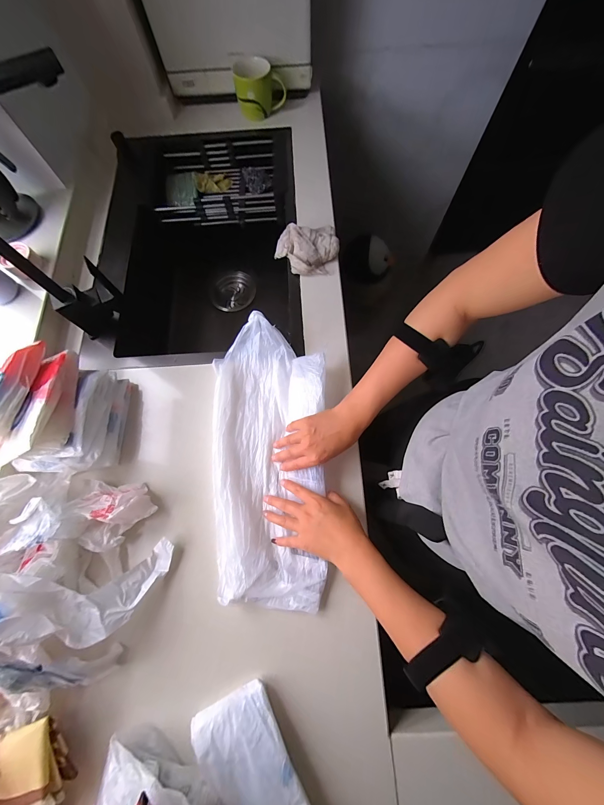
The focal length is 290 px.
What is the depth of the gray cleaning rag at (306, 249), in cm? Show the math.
Opposite edges: (275, 249), (339, 249)
Real span ≈ 14.0 cm
Span in the image = 339 - 275 = 64 px
Depth = focal length * real span / span in the image = 290 * 14.0 / 64 = 63.4 cm
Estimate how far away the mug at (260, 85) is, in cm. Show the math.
Opposite edges: (259, 56), (259, 122)
Real span ≈ 17.8 cm
Span in the image = 122 - 56 = 66 px
Depth = focal length * real span / span in the image = 290 * 17.8 / 66 = 78.2 cm
